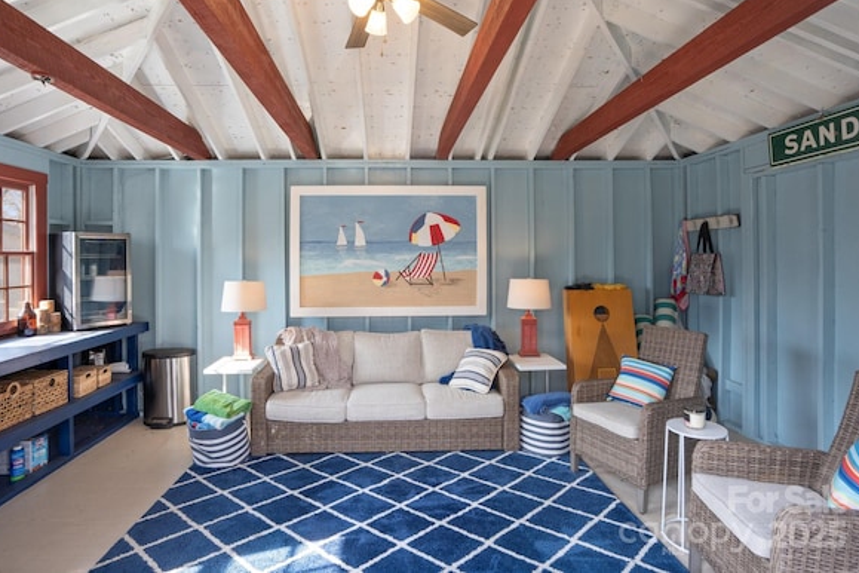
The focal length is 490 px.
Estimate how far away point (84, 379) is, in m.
4.123
